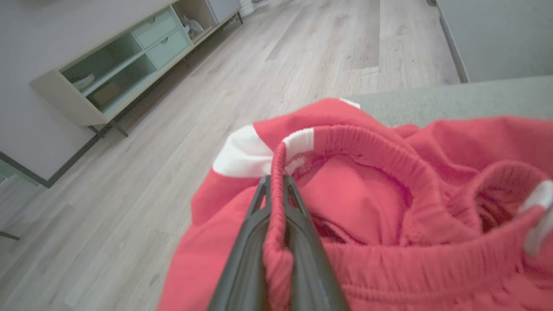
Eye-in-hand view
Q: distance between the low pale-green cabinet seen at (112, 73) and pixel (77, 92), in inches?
11.2
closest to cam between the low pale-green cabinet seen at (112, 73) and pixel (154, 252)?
pixel (154, 252)
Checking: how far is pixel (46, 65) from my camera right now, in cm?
123.2
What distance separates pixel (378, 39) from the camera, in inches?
45.4
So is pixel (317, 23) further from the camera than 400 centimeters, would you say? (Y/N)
N
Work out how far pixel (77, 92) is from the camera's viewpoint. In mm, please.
1120
